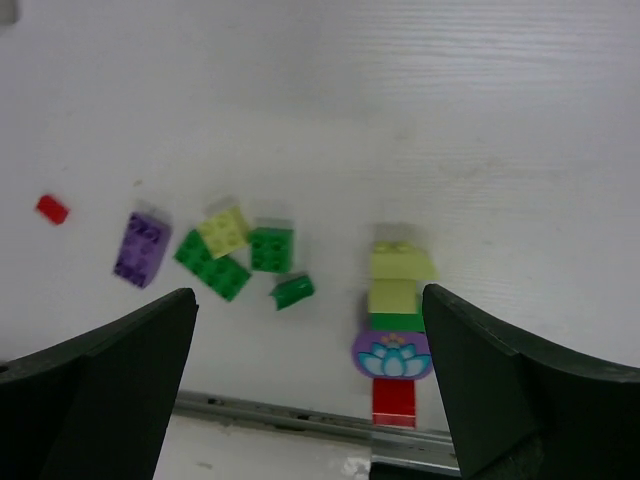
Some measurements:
- Width of the small green brick @ (272, 244) greater than 20 millimeters? Write 1 for yes and 0 for no.
- 1
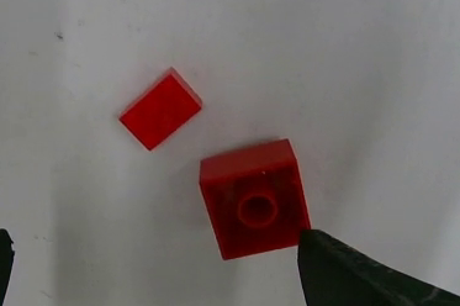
- Width of the red lego @ (253, 191) greater than 60 millimeters? Write 1 for yes and 0 for no.
- 0
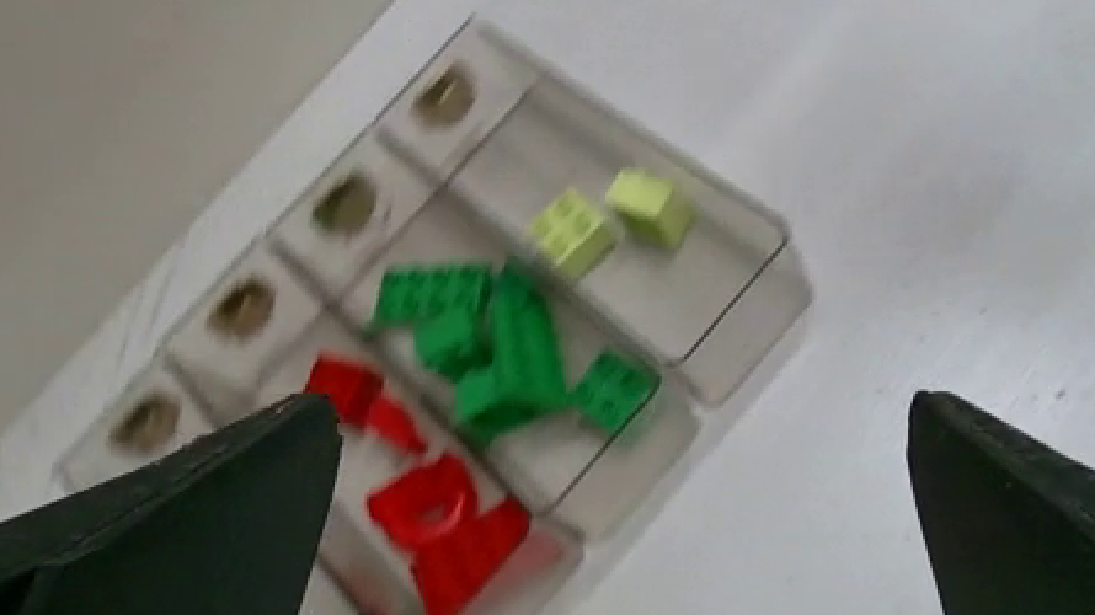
- Width of the small green lego @ (653, 207) greater than 60 millimeters? Write 1 for yes and 0 for no.
- 0
